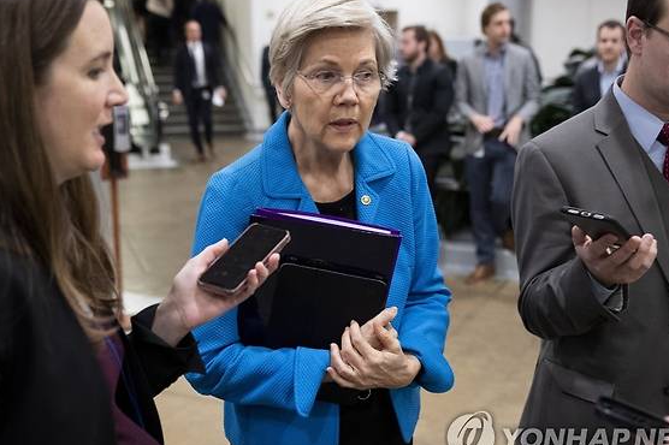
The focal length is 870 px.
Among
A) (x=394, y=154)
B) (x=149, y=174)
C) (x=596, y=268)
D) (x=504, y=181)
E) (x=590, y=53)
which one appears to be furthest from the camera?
(x=149, y=174)

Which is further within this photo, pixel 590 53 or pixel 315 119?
pixel 590 53

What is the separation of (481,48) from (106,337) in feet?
18.6

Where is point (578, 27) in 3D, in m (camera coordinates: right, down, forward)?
(3.69, -2.96, 13.11)

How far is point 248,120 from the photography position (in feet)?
51.2

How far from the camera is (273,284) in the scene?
176 centimetres

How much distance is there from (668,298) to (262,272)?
0.86 meters

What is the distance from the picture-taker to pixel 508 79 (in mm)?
6419

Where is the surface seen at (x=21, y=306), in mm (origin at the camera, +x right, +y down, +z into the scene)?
(-393, 105, 1089)

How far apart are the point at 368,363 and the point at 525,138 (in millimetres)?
5089

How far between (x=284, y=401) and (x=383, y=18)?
86 cm

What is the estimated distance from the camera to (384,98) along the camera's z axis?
704cm

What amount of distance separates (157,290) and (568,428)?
480 centimetres

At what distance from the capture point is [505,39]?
6.46 meters

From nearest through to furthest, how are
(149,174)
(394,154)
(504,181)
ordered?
(394,154)
(504,181)
(149,174)

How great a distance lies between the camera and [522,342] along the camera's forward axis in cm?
526

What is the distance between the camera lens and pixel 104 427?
1.18 metres

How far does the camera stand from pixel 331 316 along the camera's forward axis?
1.79 metres

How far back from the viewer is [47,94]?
3.92ft

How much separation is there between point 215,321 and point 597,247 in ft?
2.60

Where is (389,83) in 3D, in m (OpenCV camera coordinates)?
(0.13, -0.32, 2.00)

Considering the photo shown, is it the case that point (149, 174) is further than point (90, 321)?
Yes

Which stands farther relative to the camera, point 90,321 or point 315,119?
point 315,119
